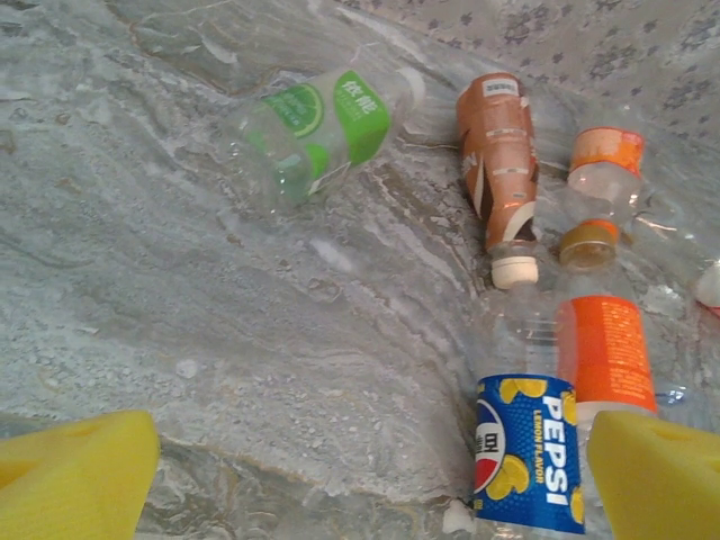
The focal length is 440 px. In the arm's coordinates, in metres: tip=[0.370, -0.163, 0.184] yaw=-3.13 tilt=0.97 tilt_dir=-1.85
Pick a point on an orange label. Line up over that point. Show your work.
Orange label: pixel (613, 145)
Spot straight below the gripper: (251, 469)
Offset right in the picture ~ 0.273 m
Offset up in the picture ~ 0.261 m
Picture right, in the arm's axes = (cos(yaw), sin(yaw)) = (cos(-3.13), sin(-3.13)) = (-1.000, -0.012)
Picture up, in the arm's axes = (-sin(yaw), cos(yaw)) = (0.012, -1.000)
Move = offset right * picture right + offset up * picture up = 0.273 * (-1.000, -0.012) + 0.261 * (0.012, -1.000) = (-0.270, -0.264) m
New position = tip + move = (0.370, -0.163) + (-0.270, -0.264) = (0.100, -0.427) m
Length of the move = sqrt((-0.270)**2 + (-0.264)**2) = 0.378 m
Already lined up (within 0.02 m)? 0.378 >= 0.02, so no
